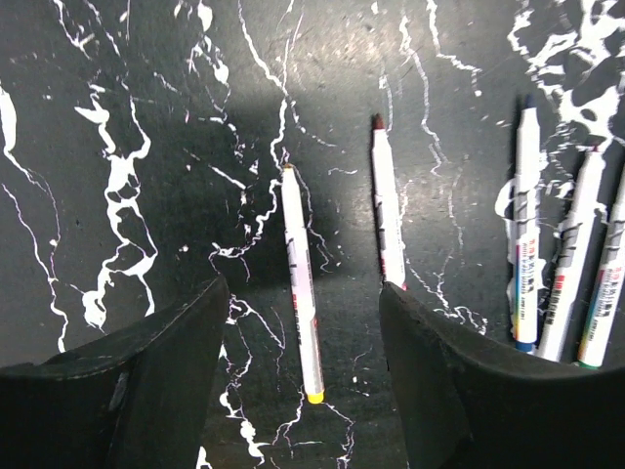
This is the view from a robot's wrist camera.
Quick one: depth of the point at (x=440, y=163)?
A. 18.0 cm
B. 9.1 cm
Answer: A
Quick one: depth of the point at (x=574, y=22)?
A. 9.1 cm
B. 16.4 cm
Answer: B
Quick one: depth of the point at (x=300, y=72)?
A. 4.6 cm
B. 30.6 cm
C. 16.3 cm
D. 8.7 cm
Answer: C
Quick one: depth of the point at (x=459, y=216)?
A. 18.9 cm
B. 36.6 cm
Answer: A
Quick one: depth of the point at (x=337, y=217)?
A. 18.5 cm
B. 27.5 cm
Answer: A
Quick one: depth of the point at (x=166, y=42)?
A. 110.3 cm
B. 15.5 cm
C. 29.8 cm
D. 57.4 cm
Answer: B
